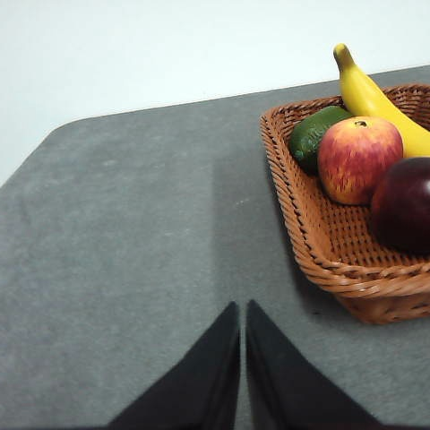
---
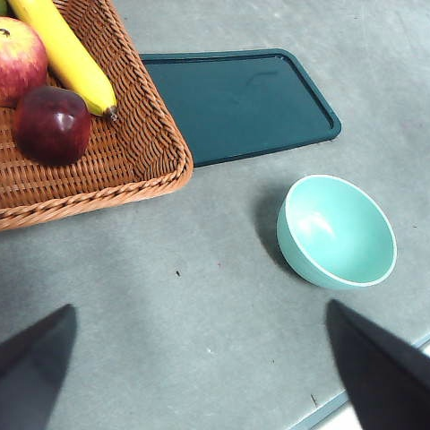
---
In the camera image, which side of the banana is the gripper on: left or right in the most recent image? right
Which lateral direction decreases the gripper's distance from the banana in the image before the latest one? right
